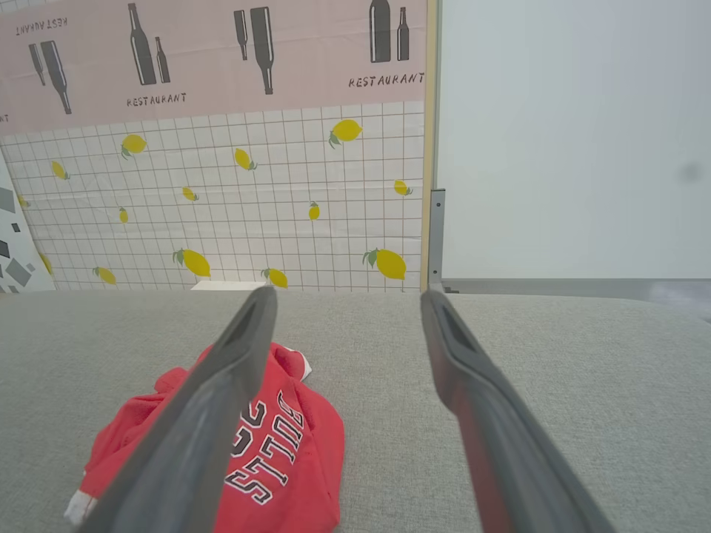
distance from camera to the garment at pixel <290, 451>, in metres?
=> about 0.220 m
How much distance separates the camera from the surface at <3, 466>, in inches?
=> about 10.3 in
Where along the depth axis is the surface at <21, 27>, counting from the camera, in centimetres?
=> about 88.3 cm
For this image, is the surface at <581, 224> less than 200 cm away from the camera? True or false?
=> true
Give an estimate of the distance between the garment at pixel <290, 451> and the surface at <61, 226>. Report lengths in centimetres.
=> about 127.8 cm
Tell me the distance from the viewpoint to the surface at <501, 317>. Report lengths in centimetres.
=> about 43.7 cm
